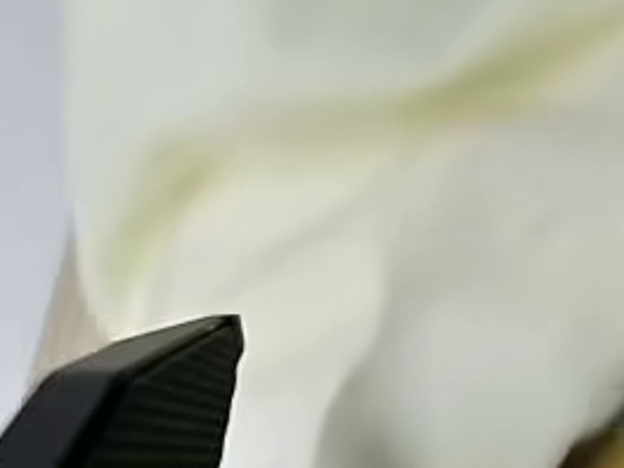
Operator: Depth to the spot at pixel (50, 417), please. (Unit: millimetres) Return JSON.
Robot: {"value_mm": 71}
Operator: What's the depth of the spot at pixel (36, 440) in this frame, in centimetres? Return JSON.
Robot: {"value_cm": 6.8}
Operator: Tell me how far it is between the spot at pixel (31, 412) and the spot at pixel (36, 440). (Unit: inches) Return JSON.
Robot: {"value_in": 0.2}
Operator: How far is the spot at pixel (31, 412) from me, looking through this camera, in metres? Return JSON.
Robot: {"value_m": 0.072}
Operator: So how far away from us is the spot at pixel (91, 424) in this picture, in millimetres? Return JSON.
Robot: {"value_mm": 69}
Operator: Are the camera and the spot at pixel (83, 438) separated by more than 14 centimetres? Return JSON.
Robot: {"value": false}
